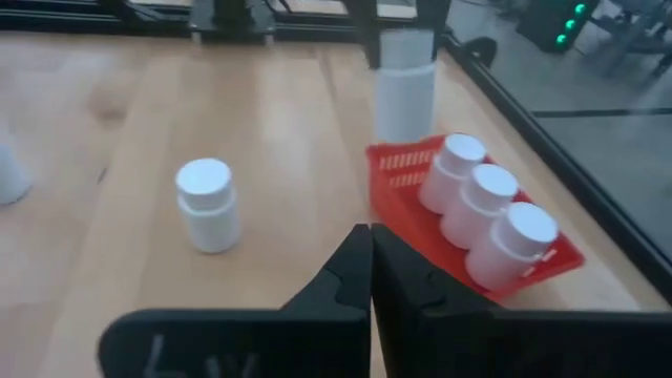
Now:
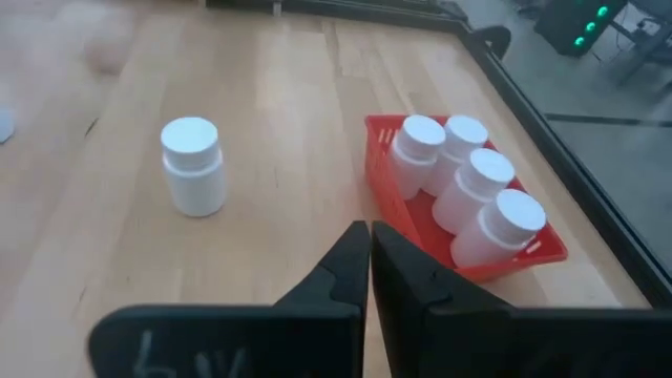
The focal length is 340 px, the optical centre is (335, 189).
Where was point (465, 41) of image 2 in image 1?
[454, 54]
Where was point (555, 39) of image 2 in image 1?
[538, 38]
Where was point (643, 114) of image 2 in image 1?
[632, 104]
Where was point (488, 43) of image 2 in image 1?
[476, 54]
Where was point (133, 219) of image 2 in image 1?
[153, 262]
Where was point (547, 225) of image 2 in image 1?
[559, 234]
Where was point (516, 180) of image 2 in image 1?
[520, 191]
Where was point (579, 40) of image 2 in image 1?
[560, 37]
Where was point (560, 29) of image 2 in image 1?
[541, 29]
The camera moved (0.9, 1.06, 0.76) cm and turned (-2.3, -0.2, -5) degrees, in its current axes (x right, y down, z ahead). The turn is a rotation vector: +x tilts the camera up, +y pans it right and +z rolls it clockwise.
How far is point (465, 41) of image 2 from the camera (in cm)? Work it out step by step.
In image 1: (454, 54)
Lens distortion: small
With the camera's turn undone = (454, 54) rotated by (2.3, 0.2, 5) degrees = (469, 49)
Disparity in y = 49 - 41 = 8 px, too small to triangulate
Depth ≈ 56.9 cm
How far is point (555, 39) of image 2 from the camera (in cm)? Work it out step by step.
In image 1: (538, 38)
Lens distortion: small
With the camera's turn undone = (538, 38) rotated by (2.3, 0.2, 5) degrees = (557, 40)
Disparity in x = 557 - 555 = 2 px, too small to triangulate
Depth ≈ 302.6 cm
